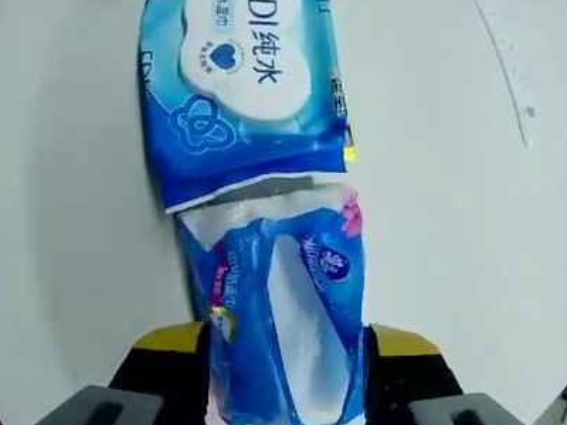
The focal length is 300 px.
The blue-and-white soft tissue pack @ [284, 312] and the wipes pack @ [241, 71]: distance?
The distance is about 119 mm.
Find the depth of the blue-and-white soft tissue pack @ [284, 312].
Approximately 120 mm.
What depth does the camera see the wipes pack @ [241, 71] at?
Depth: 143 mm.
I'd like to know the distance between the spot at [319, 211] and the spot at [511, 65].
Around 325 mm, point to point.
the spot at [530, 218] further than 500 mm from cam
Yes or no?
No.
Between the spot at [454, 247] and the spot at [274, 53], what's the distance?
About 197 mm, straight-line.
Is the spot at [511, 65] less than 100 mm from the camera? Yes or no?
No.
Depth to the spot at [319, 211], please.
Close to 137 mm.
